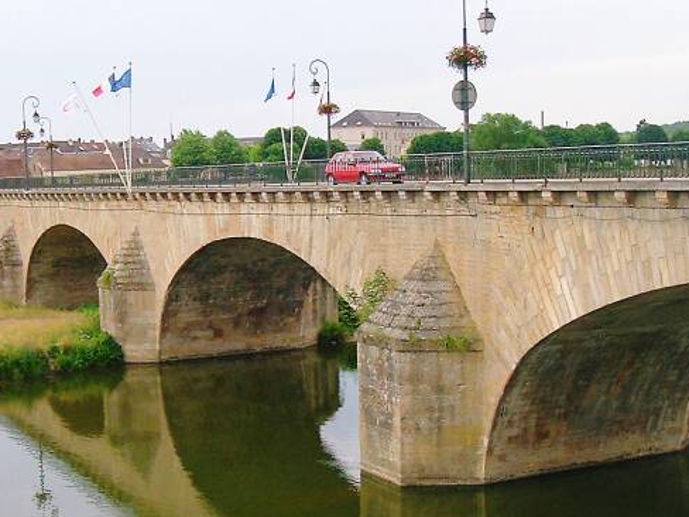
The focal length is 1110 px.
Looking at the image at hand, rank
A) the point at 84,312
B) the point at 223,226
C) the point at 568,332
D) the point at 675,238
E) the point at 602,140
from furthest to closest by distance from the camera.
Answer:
the point at 602,140 > the point at 84,312 > the point at 223,226 > the point at 568,332 > the point at 675,238

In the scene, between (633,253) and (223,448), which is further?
(223,448)

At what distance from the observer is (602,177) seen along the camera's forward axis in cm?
1722

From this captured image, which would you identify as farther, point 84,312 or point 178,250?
point 84,312

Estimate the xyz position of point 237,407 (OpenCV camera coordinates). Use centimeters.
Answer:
(-280, 392, 2901)

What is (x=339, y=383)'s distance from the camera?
3147 centimetres

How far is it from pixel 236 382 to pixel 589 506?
14.4m

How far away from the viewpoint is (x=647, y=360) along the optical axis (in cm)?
2022

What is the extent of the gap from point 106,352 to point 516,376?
18.1 meters

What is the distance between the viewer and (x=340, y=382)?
3165 cm

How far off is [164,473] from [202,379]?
8.88 meters

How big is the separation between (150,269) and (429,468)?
53.9 feet

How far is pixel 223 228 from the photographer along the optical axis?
2919 centimetres

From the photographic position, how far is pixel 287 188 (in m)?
25.9

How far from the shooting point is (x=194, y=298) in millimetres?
33984

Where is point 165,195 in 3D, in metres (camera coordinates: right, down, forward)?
(-5.24, -1.85, 32.46)

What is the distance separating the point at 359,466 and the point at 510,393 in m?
4.75

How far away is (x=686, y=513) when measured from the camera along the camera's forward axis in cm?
1949

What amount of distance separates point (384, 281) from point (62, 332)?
16344 mm

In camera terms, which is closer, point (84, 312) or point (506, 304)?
point (506, 304)

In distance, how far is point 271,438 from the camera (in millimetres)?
25749

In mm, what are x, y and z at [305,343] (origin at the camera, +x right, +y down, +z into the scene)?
(-1277, 2809, 36442)

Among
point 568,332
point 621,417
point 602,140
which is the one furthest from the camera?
point 602,140
